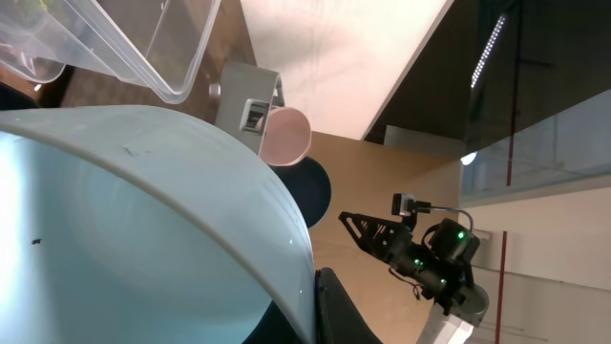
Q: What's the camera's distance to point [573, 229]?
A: 223.7 cm
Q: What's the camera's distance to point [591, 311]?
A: 275.9 cm
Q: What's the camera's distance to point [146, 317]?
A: 13.5 cm
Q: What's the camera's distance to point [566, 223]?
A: 219.2 cm
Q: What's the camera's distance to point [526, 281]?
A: 284.9 cm
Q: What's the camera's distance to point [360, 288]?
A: 111.3 cm
